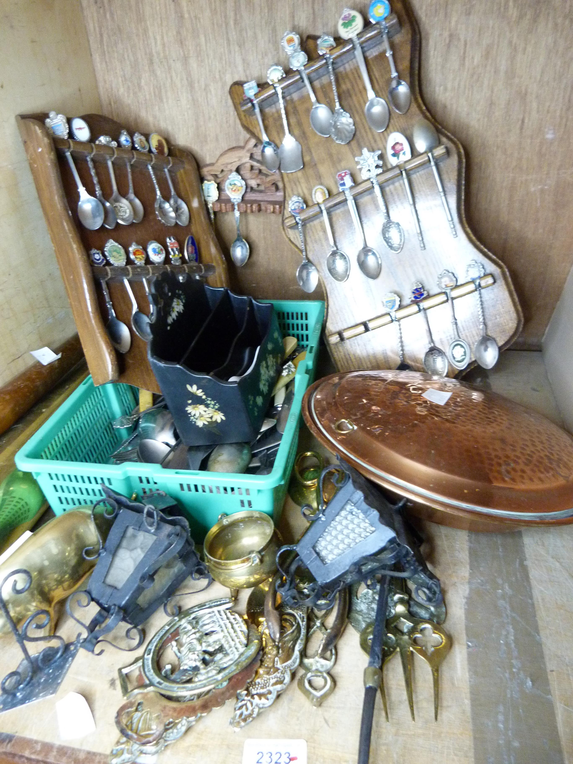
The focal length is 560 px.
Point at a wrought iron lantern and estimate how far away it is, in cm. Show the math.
Location: (136, 566)
Edges: (92, 652), (168, 497)
Apparent size = √((168 - 92)² + (652 - 497)²) = 173 px
Real size ≈ 13.3 cm
Distance from the camera = focal length · real size / apparent size = 560 · 13.3 / 173 = 43.1 cm
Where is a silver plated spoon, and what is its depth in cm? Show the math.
Location: (373, 101)
Edges: (346, 8), (381, 131)
Apparent size = √((381 - 346)² + (131 - 8)²) = 128 px
Real size ≈ 12.8 cm
Distance from the camera = focal length · real size / apparent size = 560 · 12.8 / 128 = 56.0 cm
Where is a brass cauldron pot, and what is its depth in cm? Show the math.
Location: (242, 549)
Edges: (218, 582), (267, 515)
Apparent size = √((267 - 218)² + (582 - 515)²) = 83 px
Real size ≈ 7.0 cm
Distance from the camera = focal length · real size / apparent size = 560 · 7.0 / 83 = 47.2 cm
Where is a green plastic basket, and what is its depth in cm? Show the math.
Location: (193, 490)
Edges: (19, 467), (299, 412)
Apparent size = √((299 - 19)² + (467 - 412)²) = 285 px
Real size ≈ 25.2 cm
Distance from the camera = focal length · real size / apparent size = 560 · 25.2 / 285 = 49.5 cm
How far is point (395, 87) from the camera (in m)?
0.546
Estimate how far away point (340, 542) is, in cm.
41.0
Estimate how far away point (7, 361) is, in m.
0.545
